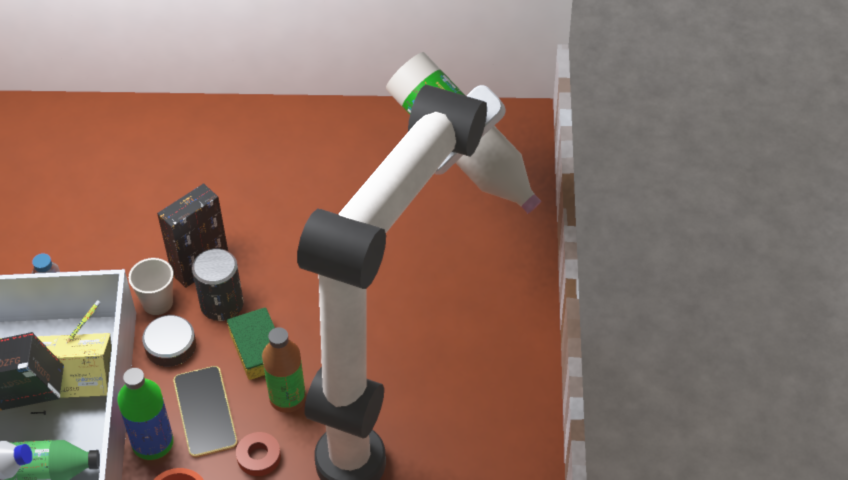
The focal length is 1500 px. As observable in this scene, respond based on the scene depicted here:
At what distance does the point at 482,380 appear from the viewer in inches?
96.32

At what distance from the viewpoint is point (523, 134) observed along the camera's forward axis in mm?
2789

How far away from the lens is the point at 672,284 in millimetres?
3559

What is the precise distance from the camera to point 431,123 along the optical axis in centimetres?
212.8

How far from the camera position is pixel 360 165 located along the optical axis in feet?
9.008

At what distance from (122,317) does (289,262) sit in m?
0.329

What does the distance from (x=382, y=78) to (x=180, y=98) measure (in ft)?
1.278

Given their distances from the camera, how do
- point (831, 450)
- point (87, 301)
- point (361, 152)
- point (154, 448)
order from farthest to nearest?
1. point (831, 450)
2. point (361, 152)
3. point (87, 301)
4. point (154, 448)

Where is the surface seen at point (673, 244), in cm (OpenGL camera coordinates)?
(60.5, -1.1, -363.6)

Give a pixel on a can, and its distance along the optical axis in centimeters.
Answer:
[218,284], 244.6 centimeters

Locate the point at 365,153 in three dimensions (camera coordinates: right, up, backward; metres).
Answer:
(-0.108, 0.159, -2.764)

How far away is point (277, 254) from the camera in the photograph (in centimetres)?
261.7

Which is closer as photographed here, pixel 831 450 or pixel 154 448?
pixel 154 448

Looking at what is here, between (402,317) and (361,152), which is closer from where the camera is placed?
(402,317)

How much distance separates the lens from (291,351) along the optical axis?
7.600ft

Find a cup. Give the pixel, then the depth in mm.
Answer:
(153,285), 2555 mm

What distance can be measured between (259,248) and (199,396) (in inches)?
12.64

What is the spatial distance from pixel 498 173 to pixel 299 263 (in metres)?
0.537

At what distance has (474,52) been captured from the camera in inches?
108.70
